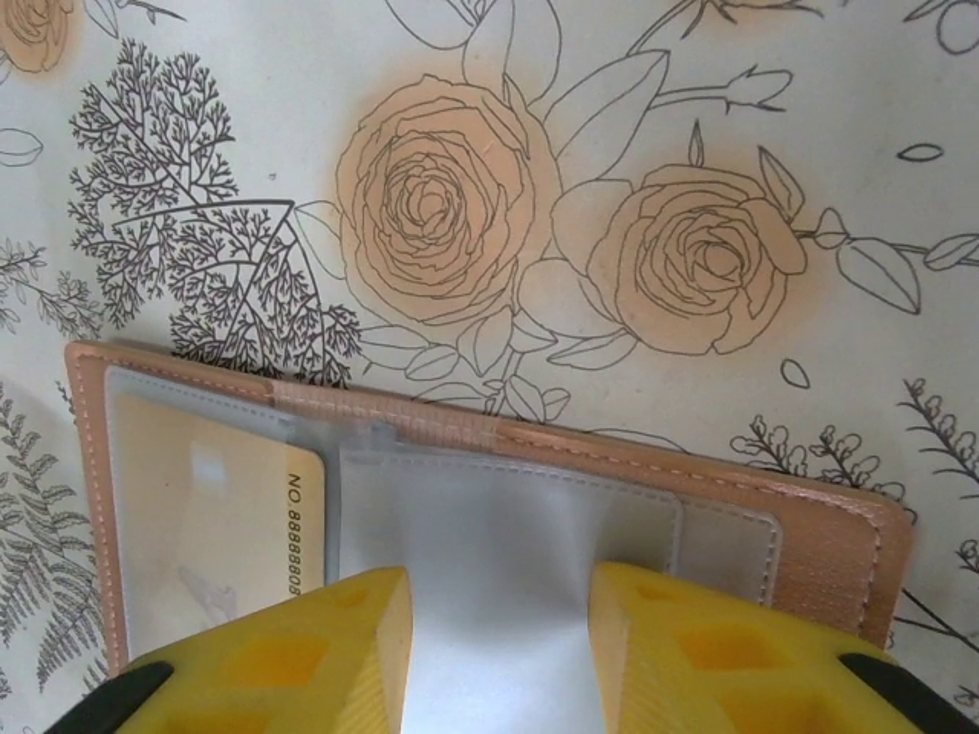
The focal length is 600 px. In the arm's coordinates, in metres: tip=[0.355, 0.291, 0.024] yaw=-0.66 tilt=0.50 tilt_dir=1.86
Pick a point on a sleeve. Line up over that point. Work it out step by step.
Sleeve: pixel (505, 522)
Going straight down, the gripper lands at: (516, 575)
Gap right in the image ≈ -0.002 m
Gap up in the image ≈ 0.009 m
Image right, in the arm's axes = (cos(yaw), sin(yaw)) = (cos(-0.66), sin(-0.66)) = (0.790, -0.613)
Image up, in the arm's axes = (-sin(yaw), cos(yaw)) = (0.613, 0.790)
Move = gap right × image right + gap up × image up = -0.002 × (0.790, -0.613) + 0.009 × (0.613, 0.790) = (0.004, 0.008) m
Goal = tip + move = (0.355, 0.291) + (0.004, 0.008) = (0.359, 0.299) m
Length of the move = √(0.004² + 0.008²) = 0.009 m
Already lined up (within 0.02 m)? 0.009 < 0.02, so yes
